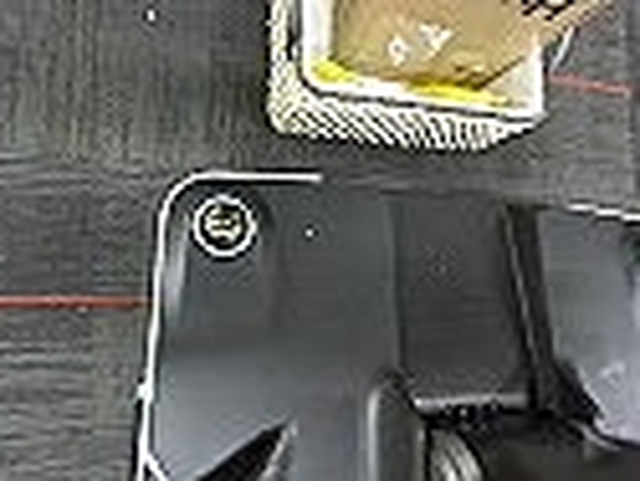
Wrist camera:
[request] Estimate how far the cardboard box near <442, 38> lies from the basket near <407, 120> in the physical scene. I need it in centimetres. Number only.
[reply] 12.0
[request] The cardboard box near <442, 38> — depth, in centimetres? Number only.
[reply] 64.0
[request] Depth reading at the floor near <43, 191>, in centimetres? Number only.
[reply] 63.9
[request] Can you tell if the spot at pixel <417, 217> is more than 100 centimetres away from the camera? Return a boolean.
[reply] False
